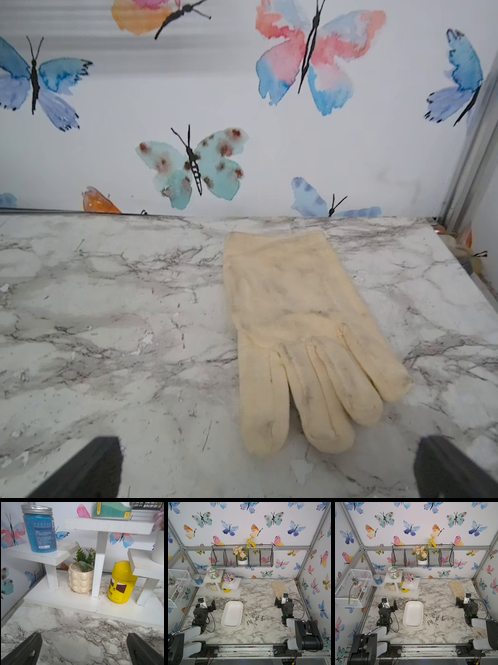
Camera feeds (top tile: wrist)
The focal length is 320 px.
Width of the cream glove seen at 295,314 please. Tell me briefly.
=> 127 millimeters, roughly.
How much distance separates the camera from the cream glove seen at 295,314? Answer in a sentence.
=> The camera is 296 millimeters from the cream glove seen at 295,314.
